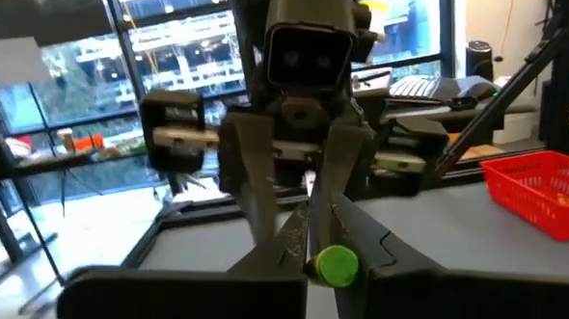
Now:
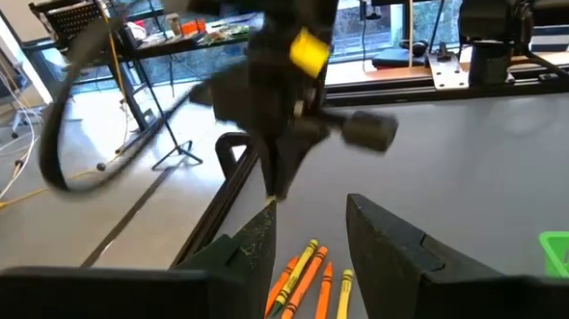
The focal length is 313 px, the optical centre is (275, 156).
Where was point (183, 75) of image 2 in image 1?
[78, 191]
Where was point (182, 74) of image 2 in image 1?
[78, 190]
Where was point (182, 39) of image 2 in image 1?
[74, 156]
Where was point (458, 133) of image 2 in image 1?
hidden
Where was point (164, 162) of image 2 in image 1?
[39, 299]
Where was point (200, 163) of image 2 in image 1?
hidden
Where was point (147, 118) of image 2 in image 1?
[22, 244]
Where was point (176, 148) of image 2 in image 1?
[56, 280]
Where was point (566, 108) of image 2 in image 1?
[413, 207]
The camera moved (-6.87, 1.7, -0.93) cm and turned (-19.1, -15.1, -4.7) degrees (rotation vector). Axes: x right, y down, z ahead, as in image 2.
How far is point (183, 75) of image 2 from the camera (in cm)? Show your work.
Same point in image 1: (78, 191)
Lens distortion: small
Corrected for the turn = (78, 191) rotated by (19.1, 15.1, 4.7) degrees = (178, 75)
Parallax in x = 178 − 183 = -5 px, too small to triangulate
Depth by eye ≈ 352.4 cm
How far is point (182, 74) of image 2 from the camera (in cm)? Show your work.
Same point in image 1: (78, 190)
Lens distortion: small
Corrected for the turn = (78, 190) rotated by (19.1, 15.1, 4.7) degrees = (178, 74)
Parallax in x = 178 − 182 = -4 px, too small to triangulate
Depth by eye ≈ 352.0 cm
